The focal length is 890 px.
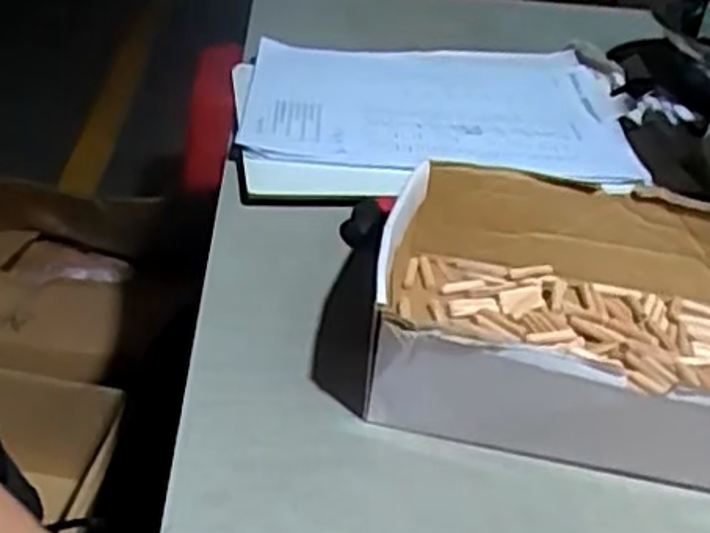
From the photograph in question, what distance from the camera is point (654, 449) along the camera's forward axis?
1.273ft

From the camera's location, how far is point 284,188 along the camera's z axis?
0.59 m

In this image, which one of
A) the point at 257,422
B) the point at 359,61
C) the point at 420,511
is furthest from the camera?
the point at 359,61

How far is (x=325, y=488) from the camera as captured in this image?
15.16 inches

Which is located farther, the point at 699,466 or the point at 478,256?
the point at 478,256

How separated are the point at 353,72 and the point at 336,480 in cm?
46.5

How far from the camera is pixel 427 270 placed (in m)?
0.52

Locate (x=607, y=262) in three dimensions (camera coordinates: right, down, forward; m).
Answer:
(0.145, -0.002, 0.515)

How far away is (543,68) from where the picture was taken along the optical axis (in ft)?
2.42

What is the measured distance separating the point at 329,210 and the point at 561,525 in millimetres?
270

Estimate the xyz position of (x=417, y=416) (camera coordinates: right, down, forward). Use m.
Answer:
(0.029, 0.069, 0.410)

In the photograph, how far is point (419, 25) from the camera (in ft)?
3.31

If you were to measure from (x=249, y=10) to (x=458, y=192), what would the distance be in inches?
26.77

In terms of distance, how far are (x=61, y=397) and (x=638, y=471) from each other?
46.9 centimetres

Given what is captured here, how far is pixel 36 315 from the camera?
3.635 feet

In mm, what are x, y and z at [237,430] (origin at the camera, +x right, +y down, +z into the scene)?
(-54, 75, 407)

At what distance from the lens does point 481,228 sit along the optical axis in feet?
1.69

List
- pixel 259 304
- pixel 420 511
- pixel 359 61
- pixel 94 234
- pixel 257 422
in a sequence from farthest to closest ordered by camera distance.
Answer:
1. pixel 94 234
2. pixel 359 61
3. pixel 259 304
4. pixel 257 422
5. pixel 420 511

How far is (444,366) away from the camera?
1.256ft

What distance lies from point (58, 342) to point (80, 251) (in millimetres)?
312

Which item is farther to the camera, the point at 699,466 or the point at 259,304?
the point at 259,304

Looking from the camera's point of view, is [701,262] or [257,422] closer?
[257,422]

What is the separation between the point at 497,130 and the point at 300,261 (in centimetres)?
20.4
